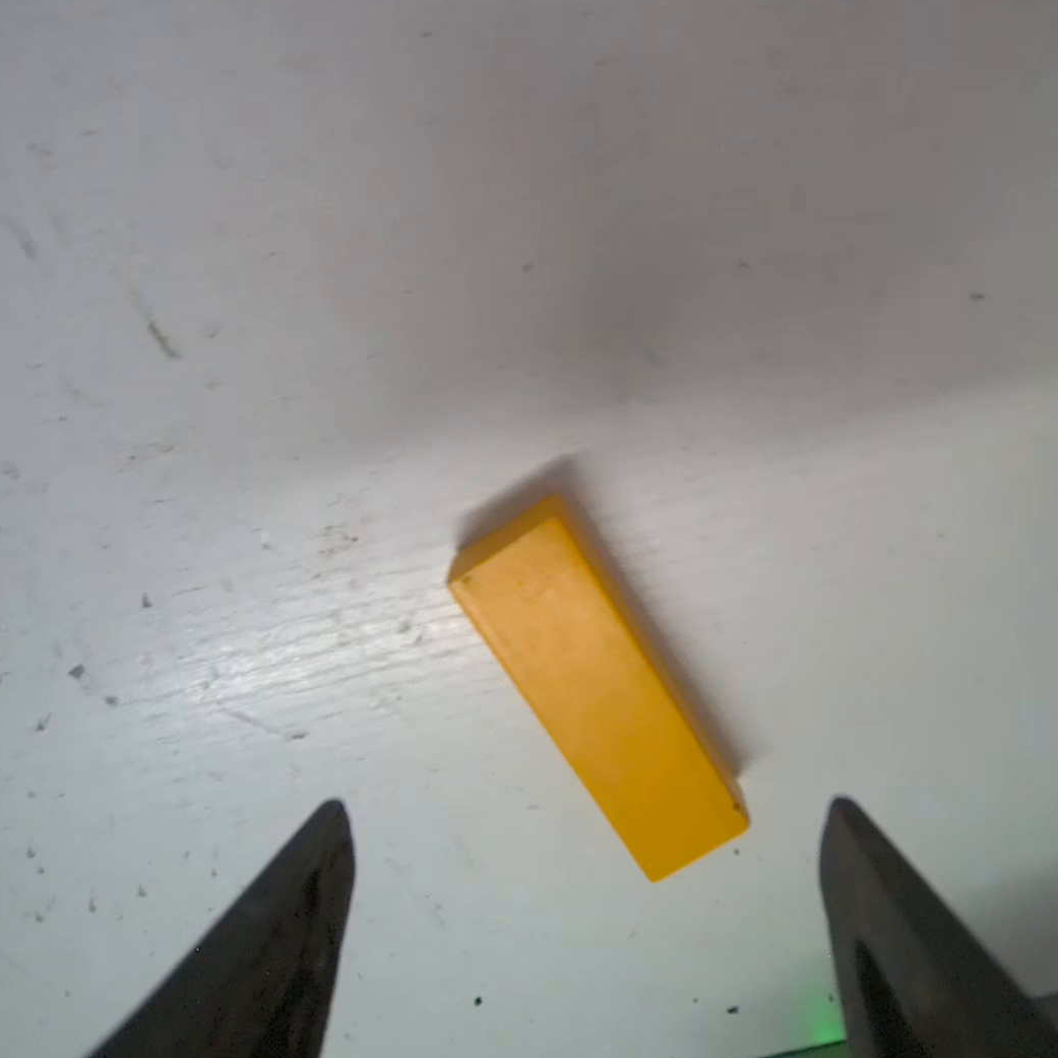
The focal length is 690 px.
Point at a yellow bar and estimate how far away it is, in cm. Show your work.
Pixel: (537, 594)
Endpoints: (497, 529), (696, 858)
Size in pixels = √((696 - 497)² + (858 - 529)²) = 385 px
True size ≈ 9.1 cm
Depth = focal length × true size / size in pixels = 690 × 9.1 / 385 = 16.3 cm
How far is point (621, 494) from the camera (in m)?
0.161
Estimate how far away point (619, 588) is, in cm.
16.7
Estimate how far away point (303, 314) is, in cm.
14.7
